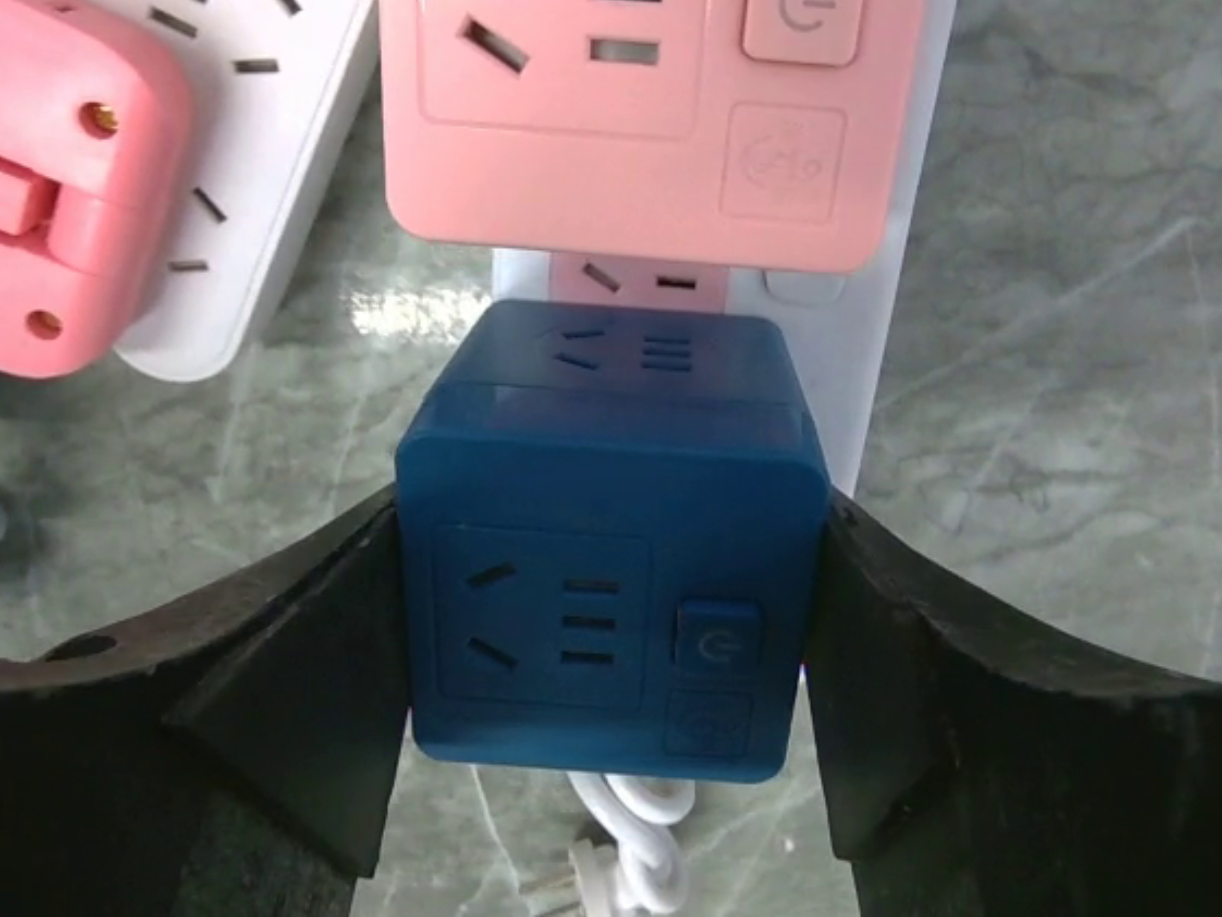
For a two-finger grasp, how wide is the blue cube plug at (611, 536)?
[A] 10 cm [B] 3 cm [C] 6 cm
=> [C]
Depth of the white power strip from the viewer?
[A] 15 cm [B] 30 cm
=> [A]
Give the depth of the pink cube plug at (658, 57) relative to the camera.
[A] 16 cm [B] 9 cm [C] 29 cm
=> [B]
